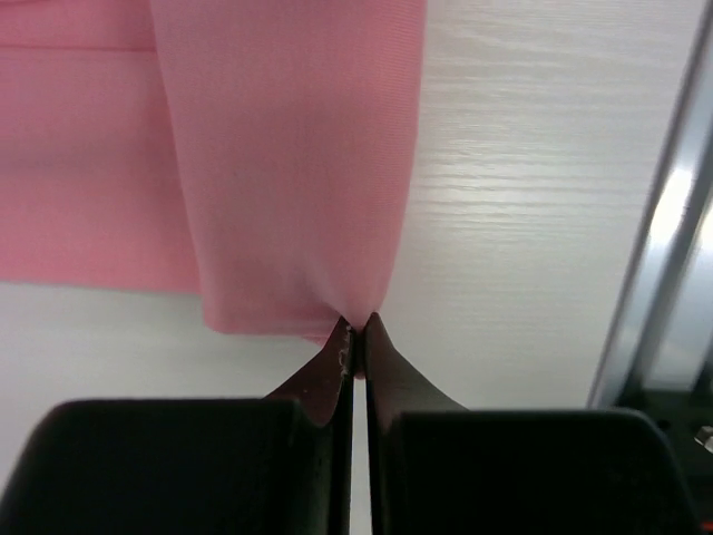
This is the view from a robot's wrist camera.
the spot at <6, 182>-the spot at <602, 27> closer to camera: The spot at <602, 27>.
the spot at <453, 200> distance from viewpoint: 16.0 cm.
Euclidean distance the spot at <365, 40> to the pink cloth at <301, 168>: 4.6 cm.
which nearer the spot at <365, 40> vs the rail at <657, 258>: The spot at <365, 40>.
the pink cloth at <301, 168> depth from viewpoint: 15.3 cm.
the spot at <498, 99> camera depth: 14.5 cm.
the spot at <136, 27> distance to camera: 13.6 cm.
